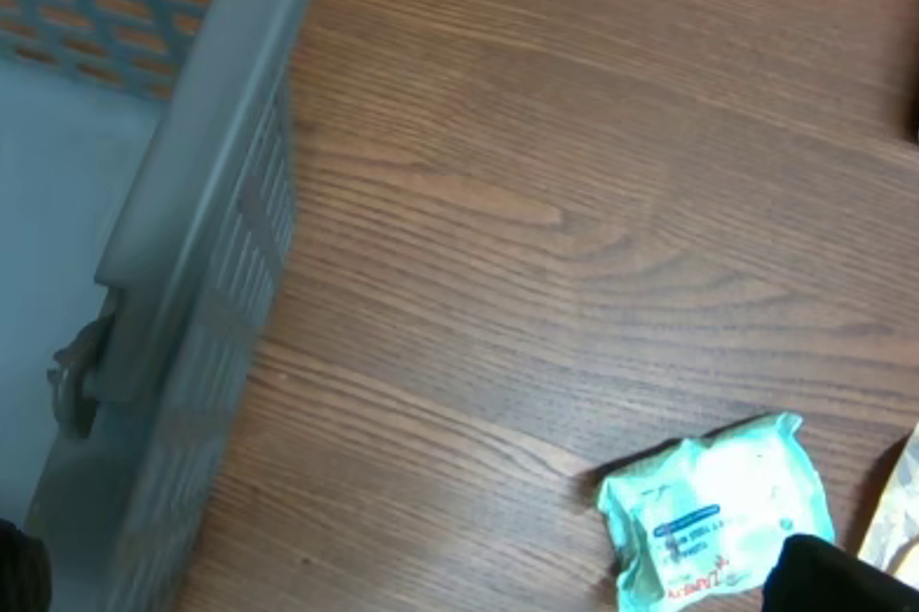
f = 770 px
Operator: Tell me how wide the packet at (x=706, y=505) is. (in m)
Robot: 0.07 meters
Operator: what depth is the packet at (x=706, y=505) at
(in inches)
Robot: 14 inches
